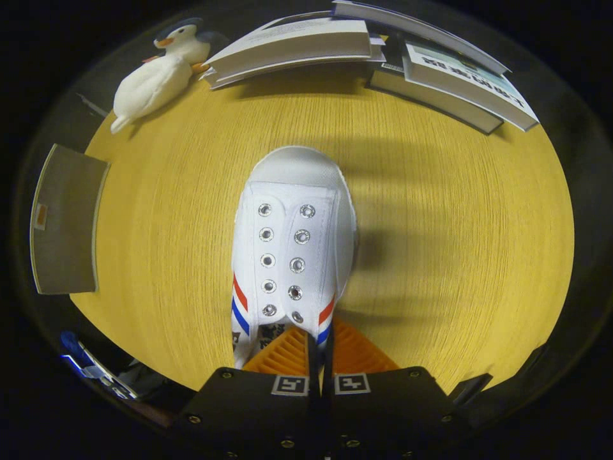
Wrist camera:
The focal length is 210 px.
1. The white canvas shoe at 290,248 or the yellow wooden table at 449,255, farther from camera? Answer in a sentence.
Looking at the white canvas shoe at 290,248 and the yellow wooden table at 449,255, the one further back is the yellow wooden table.
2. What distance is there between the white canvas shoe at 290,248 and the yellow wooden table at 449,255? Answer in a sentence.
Going straight from the white canvas shoe at 290,248 to the yellow wooden table at 449,255 covers 14.3 centimeters.
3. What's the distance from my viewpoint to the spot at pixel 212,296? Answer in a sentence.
The camera depth at the spot at pixel 212,296 is 18.6 centimeters.
